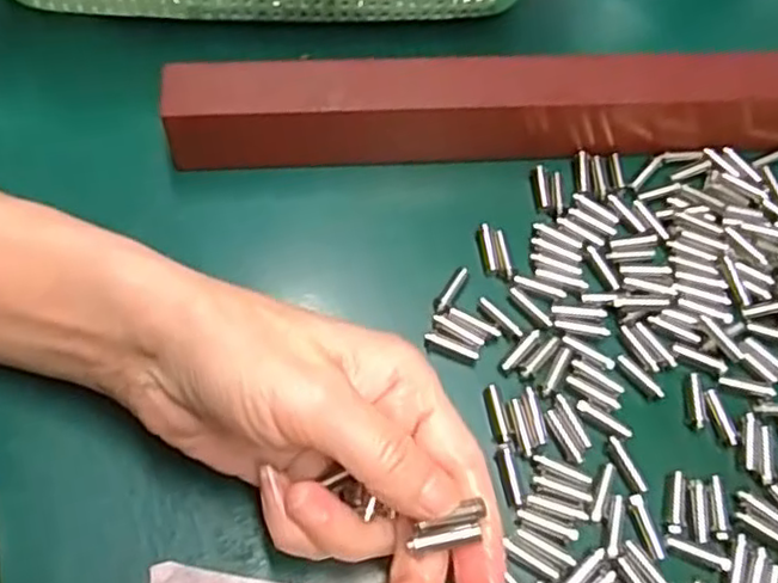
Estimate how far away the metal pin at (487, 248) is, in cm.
31.3
